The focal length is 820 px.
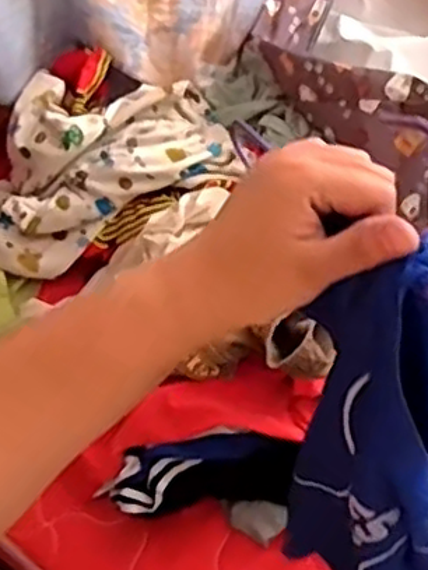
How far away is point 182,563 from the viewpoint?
100.8 centimetres

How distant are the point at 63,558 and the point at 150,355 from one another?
75.3cm

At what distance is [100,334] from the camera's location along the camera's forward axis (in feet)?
1.238

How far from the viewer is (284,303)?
0.374 metres

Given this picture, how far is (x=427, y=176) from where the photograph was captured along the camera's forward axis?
1.073 metres

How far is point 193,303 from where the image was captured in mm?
385

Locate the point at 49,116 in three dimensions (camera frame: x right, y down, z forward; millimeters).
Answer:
(-221, -229, 1161)

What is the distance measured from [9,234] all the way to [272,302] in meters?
0.871

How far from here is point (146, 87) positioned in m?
1.217

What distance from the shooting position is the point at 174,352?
0.390 m

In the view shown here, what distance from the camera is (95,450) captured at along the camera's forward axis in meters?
0.989

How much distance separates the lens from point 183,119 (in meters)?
1.219

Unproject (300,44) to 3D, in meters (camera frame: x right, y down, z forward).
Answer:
(0.130, -0.356, 1.223)

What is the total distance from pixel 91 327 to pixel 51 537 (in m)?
0.763

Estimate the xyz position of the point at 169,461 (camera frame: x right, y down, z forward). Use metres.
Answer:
(-0.051, 0.213, 0.980)
